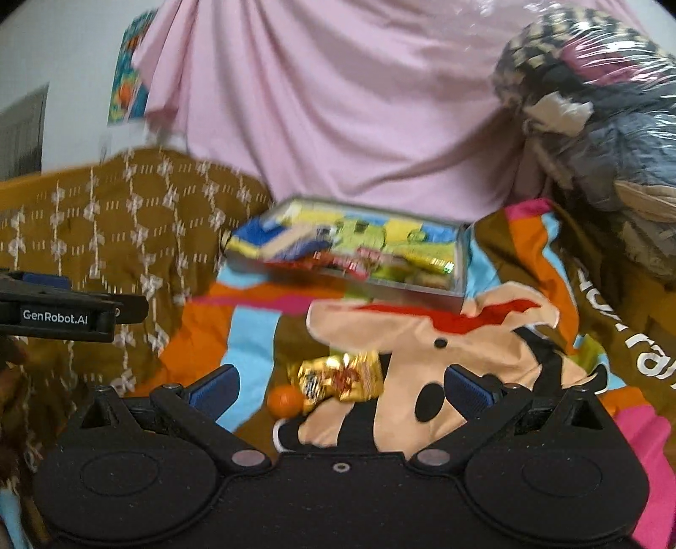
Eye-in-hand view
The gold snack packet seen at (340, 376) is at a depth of 32.9 centimeters.
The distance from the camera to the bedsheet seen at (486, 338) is 32.2 centimeters.
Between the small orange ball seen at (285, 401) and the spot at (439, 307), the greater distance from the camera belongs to the spot at (439, 307).
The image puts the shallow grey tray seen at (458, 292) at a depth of 37.7 centimeters.
